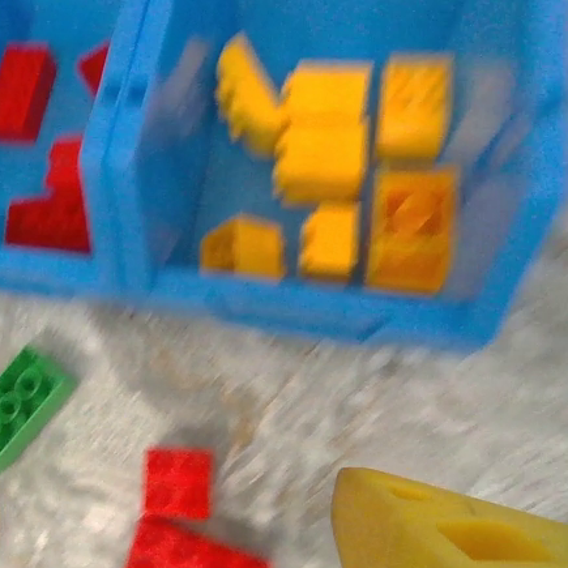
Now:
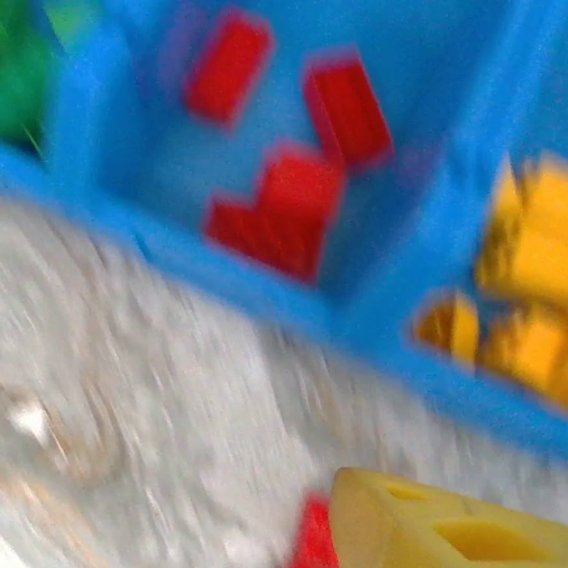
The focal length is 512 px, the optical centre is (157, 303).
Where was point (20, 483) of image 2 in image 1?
out of view
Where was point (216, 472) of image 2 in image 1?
[68, 450]
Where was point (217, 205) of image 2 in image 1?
[12, 210]
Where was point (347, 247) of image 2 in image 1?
hidden
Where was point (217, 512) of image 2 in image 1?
[74, 489]
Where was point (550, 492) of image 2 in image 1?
[401, 387]
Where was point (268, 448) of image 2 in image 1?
[112, 415]
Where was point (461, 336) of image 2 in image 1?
[250, 253]
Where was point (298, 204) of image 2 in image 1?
[78, 181]
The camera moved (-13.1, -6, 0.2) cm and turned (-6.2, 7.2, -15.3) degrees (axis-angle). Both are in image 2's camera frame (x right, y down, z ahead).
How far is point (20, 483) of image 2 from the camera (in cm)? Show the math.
In image 1: out of view, so can't triangulate
Estimated depth ≈ 27.6 cm
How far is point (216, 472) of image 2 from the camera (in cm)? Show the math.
In image 1: (68, 450)
Lens distortion: small
With the camera's turn undone = (68, 450) rotated by (6.2, -7.2, 15.3) degrees = (-26, 359)
Shift in x = -26 - 216 = -242 px
Pixels from centre = -26 - 157 = -183 px
Depth = (focal length * move right - pixels from centre * move ahead) / shift = (512 * (-13.1) - (-183) * 0.2) / (-242) = (-6707.2 - (-36.6)) / (-242) = -6670.6 / (-242) = 27.6 cm
